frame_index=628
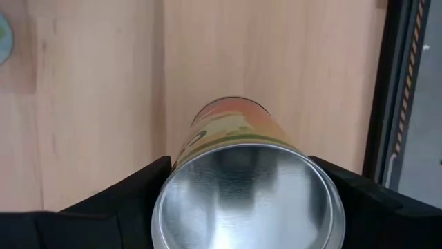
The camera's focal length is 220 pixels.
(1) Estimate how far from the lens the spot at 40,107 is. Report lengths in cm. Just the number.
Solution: 22.4
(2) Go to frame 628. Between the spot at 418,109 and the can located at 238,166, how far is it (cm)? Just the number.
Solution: 32.0
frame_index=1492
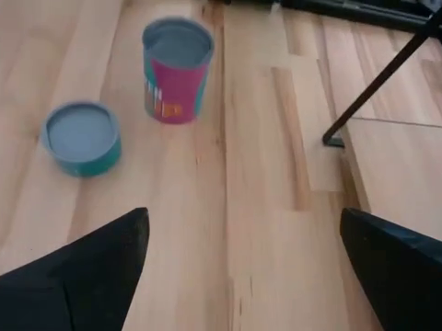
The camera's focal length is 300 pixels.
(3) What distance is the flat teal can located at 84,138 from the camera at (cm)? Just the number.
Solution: 26.6
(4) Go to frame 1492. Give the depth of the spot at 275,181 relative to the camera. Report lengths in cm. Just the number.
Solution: 31.7
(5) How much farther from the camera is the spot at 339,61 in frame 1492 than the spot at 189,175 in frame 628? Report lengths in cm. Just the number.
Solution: 35.1
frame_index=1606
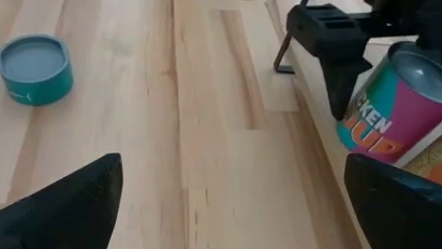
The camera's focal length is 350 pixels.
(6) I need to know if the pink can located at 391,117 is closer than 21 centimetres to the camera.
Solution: No
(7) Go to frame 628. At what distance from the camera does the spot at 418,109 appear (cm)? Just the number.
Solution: 28.3
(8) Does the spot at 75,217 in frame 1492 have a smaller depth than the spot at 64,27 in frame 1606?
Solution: Yes
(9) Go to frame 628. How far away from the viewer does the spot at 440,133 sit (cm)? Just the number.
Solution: 29.7
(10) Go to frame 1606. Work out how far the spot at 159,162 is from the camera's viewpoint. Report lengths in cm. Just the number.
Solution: 31.3
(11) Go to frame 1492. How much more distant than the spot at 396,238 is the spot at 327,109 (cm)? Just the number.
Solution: 29.8
